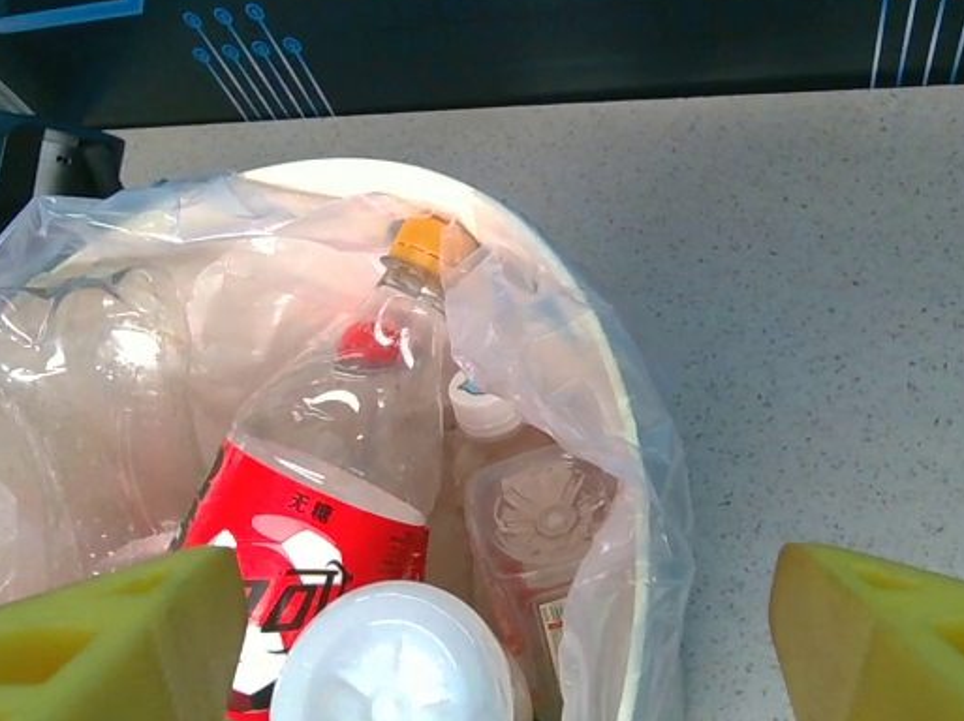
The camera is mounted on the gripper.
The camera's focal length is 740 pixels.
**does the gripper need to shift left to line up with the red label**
Yep

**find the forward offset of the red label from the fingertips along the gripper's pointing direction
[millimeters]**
86mm

